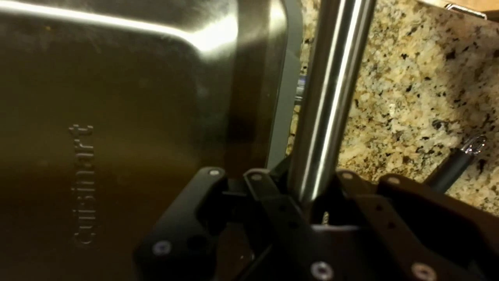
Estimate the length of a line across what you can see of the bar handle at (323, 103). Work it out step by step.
True size ≈ 1.8 cm
Edges: (303, 100), (348, 108)
Size in pixels = √((348 - 303)² + (108 - 100)²) = 46 px
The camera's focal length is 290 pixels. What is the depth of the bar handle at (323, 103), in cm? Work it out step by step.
Distance from the camera = focal length · true size / size in pixels = 290 · 1.8 / 46 = 11.3 cm
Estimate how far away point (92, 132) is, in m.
0.158
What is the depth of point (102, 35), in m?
0.144
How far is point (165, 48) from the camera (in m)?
0.152
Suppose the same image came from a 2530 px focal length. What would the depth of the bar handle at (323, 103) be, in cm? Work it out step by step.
Distance from the camera = focal length · true size / size in pixels = 2530 · 1.8 / 46 = 99.0 cm
